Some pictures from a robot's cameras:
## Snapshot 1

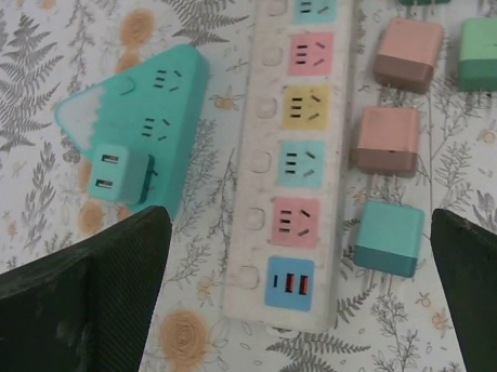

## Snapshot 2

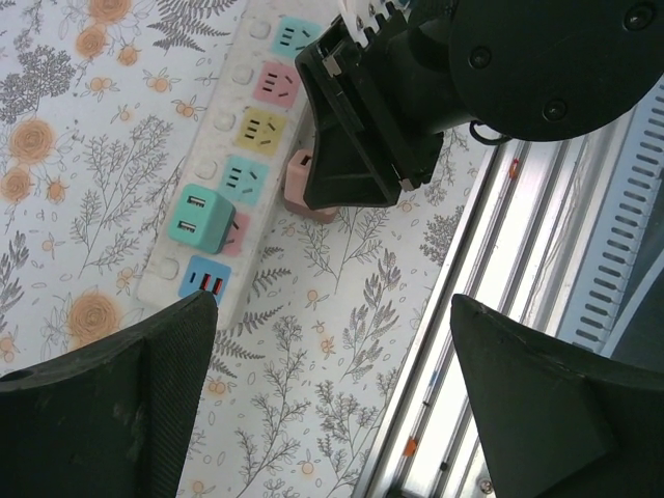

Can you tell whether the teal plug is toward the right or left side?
left
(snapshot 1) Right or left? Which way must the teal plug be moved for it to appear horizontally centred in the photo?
left
